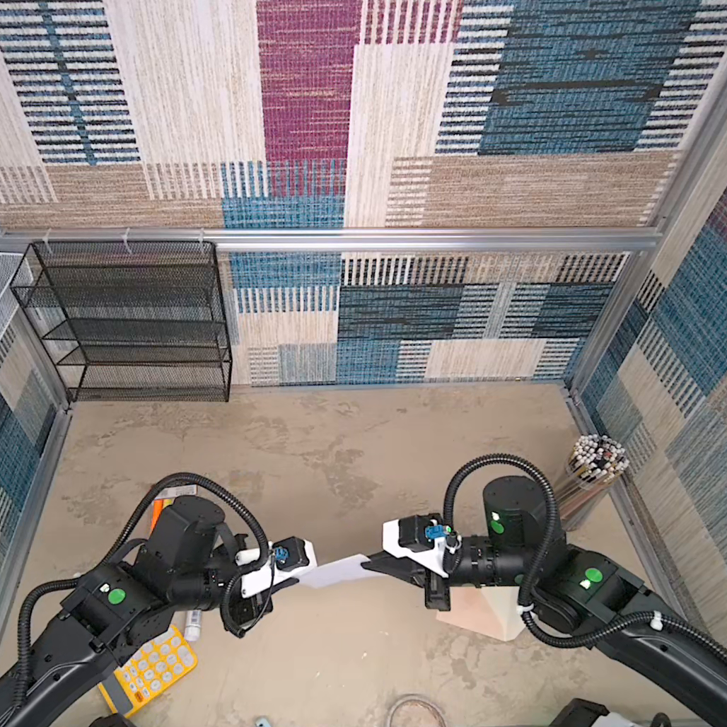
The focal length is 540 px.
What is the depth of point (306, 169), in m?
0.878
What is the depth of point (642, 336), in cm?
103.1
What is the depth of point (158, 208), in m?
0.925
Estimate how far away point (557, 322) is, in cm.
113.9
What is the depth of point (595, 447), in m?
0.878
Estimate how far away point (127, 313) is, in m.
1.108
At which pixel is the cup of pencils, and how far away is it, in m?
(597, 461), 0.862 m
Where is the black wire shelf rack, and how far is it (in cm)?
(117, 320), 111.7 cm
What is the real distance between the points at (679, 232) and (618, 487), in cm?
49.2
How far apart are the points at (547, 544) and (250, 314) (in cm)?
78.3
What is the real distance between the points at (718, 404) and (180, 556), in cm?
85.5
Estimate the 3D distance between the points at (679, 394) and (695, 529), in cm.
23.1
